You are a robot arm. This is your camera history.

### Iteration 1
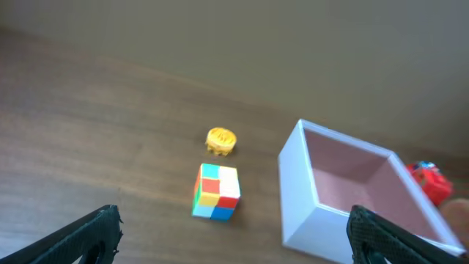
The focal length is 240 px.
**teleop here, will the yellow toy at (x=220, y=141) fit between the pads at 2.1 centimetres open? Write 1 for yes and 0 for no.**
0


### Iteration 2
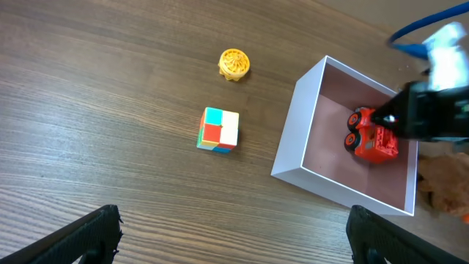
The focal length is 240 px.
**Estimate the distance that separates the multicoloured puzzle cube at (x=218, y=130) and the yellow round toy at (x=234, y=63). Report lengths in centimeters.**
About 13.4 centimetres.

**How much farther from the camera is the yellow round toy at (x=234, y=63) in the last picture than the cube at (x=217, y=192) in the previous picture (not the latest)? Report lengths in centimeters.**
11.1 centimetres.

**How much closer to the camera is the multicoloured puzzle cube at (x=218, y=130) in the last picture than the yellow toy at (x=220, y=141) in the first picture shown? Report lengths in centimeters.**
8.3 centimetres.

